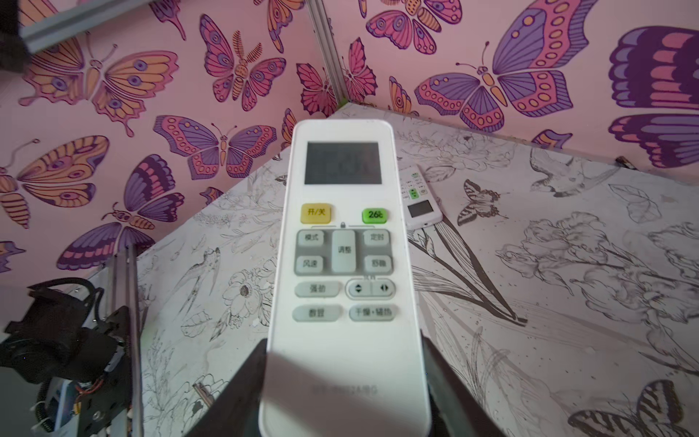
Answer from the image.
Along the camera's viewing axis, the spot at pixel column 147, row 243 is 66 centimetres out.
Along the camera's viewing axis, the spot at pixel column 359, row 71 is 72 centimetres out.
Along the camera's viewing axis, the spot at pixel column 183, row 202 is 67 centimetres out.
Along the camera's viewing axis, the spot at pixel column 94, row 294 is 42 centimetres out.
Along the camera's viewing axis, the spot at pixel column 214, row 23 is 57 centimetres out.
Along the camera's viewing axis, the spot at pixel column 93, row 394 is 37 centimetres out.
